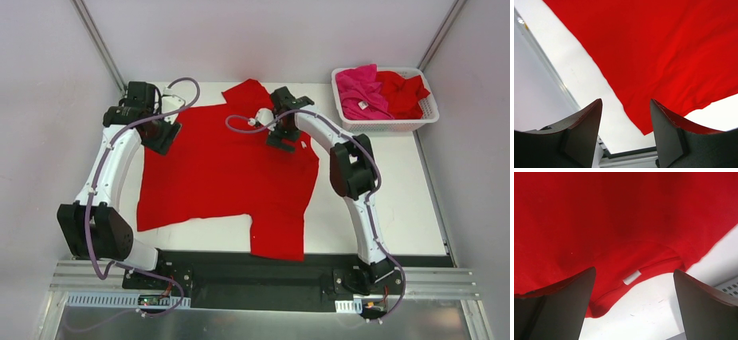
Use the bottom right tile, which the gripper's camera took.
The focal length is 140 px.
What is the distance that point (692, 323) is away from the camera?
0.104m

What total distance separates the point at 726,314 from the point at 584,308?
9.8 cm

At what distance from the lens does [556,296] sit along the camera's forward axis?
0.072m

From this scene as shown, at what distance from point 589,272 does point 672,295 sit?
193 mm

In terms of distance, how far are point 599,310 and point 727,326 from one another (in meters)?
0.186

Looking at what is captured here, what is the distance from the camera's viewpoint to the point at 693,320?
10.1cm

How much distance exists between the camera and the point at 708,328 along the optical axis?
82mm

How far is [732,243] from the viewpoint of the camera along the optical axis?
0.693 ft

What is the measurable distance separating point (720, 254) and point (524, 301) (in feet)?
0.848

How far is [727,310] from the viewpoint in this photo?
65 millimetres

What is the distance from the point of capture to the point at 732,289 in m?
0.277

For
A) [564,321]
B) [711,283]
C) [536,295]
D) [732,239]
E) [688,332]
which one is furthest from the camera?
[711,283]

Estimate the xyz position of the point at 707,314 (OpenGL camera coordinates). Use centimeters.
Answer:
(5.0, -3.5, -8.2)

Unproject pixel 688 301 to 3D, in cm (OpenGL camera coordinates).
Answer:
(5.0, -3.5, -11.0)

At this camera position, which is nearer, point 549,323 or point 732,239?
point 549,323

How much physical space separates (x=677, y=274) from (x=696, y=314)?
0.046m

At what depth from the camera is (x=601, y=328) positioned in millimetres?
266

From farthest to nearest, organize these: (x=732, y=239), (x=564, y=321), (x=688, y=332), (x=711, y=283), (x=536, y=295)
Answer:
(x=711, y=283) → (x=732, y=239) → (x=688, y=332) → (x=564, y=321) → (x=536, y=295)

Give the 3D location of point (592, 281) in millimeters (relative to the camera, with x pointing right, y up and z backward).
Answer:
(-34, -23, -135)

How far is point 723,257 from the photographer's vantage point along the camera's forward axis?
0.747ft

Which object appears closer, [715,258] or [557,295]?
[557,295]

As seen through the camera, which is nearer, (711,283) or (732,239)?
(732,239)
